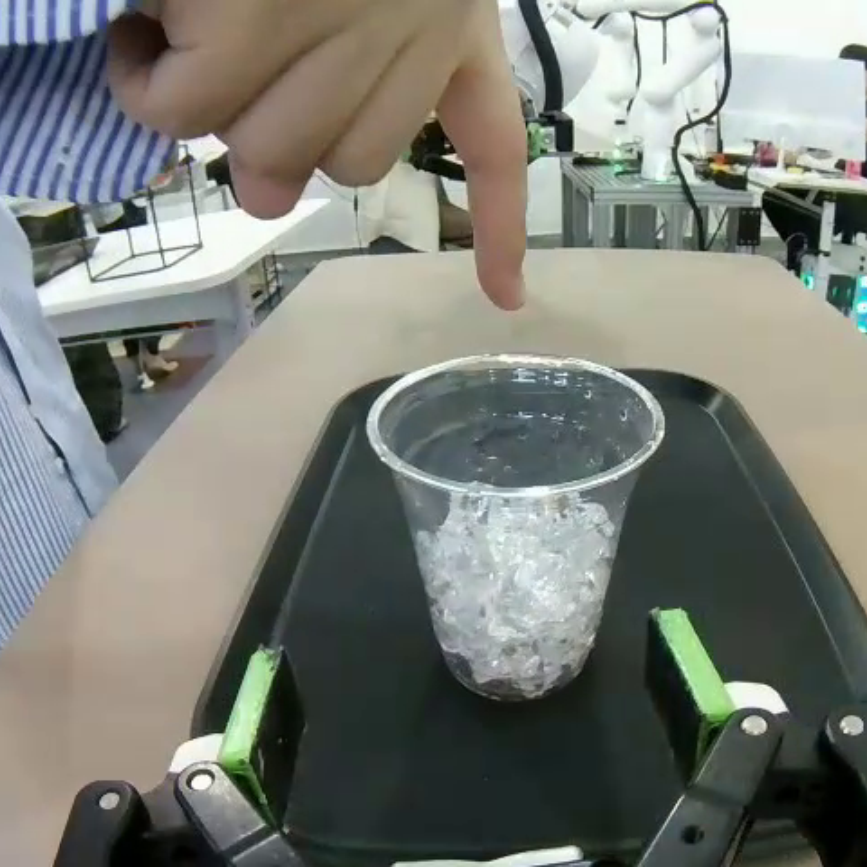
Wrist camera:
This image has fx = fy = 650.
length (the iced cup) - 114 mm
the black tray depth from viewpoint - 215 mm
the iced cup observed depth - 240 mm
